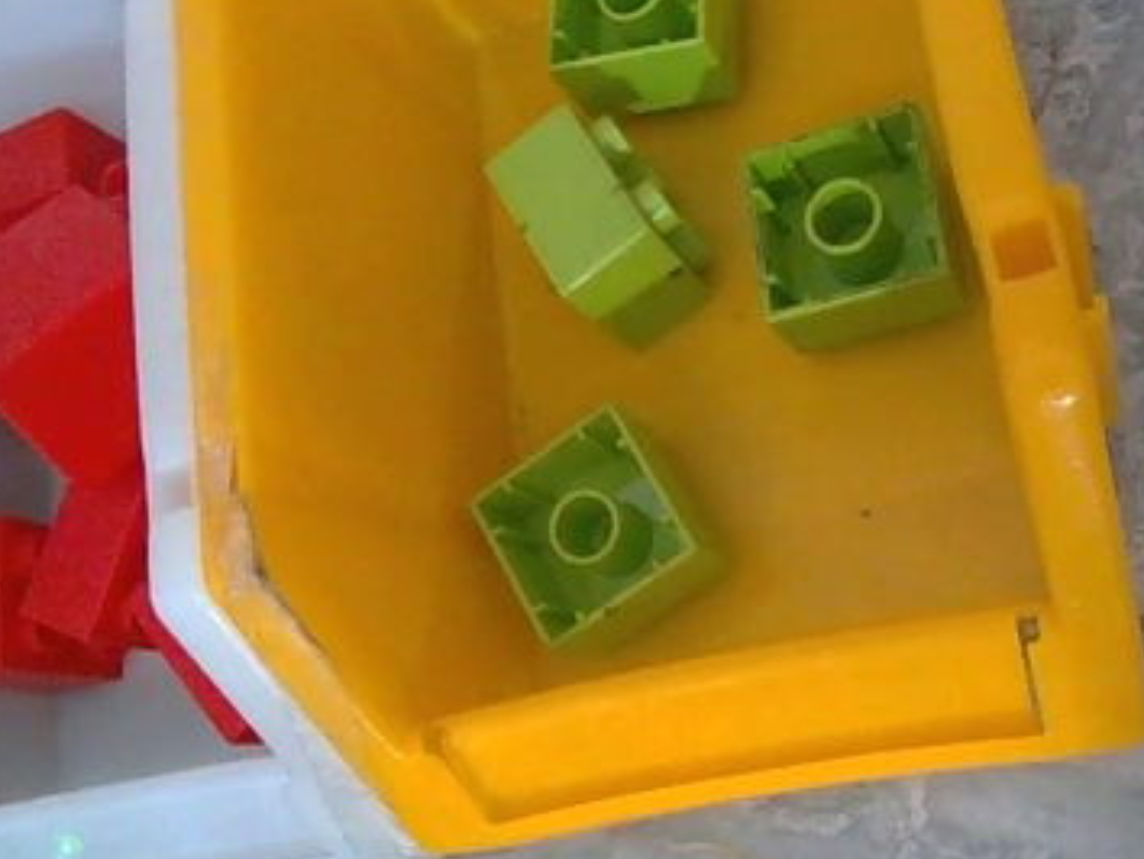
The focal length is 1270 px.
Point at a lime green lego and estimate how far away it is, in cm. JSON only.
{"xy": [644, 14], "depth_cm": 22.9}
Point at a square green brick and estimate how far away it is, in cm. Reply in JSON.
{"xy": [602, 540], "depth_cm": 22.5}
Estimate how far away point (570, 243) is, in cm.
21.5
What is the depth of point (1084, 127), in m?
0.226
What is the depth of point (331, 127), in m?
0.210
